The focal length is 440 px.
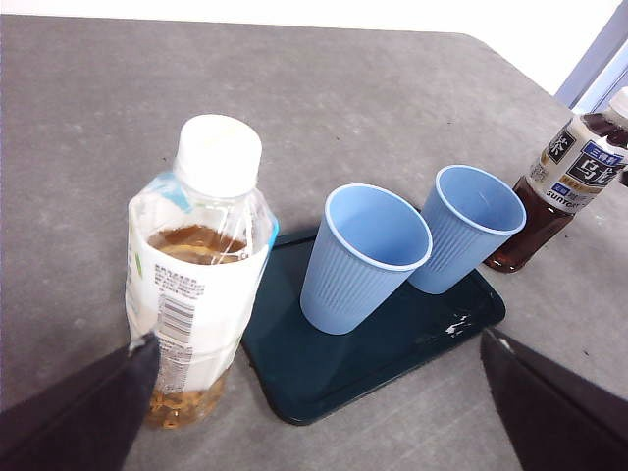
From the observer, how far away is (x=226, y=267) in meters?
0.178

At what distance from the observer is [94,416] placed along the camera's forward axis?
3.66 inches

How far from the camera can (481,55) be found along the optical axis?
38.48 inches

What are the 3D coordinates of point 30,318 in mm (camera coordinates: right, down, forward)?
(-202, 57, 311)

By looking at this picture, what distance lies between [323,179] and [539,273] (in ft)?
0.905

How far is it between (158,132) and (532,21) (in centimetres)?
108.2

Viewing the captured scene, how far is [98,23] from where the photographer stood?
58.6 centimetres

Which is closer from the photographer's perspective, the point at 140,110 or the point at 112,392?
the point at 112,392

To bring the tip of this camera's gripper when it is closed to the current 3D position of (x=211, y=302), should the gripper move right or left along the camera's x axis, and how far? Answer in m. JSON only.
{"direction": "left", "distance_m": 0.048}

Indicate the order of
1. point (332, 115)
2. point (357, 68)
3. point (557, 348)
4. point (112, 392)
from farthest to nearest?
point (357, 68) → point (332, 115) → point (557, 348) → point (112, 392)

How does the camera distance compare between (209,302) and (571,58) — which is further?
(571,58)

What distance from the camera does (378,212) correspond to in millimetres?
357

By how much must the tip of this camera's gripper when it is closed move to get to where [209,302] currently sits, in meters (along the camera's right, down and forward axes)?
(-0.049, -0.001, 0.068)

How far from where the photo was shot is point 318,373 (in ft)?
1.139

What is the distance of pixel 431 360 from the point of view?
38.8 cm

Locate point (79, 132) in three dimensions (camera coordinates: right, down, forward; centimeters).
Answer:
(-23.9, -10.3, 44.4)

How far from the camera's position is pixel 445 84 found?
0.809m

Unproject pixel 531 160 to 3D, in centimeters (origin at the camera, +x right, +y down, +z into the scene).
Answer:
(33.3, -12.1, 71.1)

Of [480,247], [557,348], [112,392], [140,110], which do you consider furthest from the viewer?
[140,110]

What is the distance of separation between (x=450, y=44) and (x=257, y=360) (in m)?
0.872

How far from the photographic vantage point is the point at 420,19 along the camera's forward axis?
36.49 inches

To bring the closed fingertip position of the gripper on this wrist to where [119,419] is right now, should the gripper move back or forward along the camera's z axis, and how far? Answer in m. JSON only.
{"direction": "back", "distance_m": 0.022}

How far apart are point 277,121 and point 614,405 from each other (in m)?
0.529

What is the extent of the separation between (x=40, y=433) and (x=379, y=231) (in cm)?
30.5

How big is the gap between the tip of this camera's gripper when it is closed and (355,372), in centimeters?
24.8

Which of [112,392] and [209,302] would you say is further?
[209,302]

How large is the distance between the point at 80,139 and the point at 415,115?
469 mm
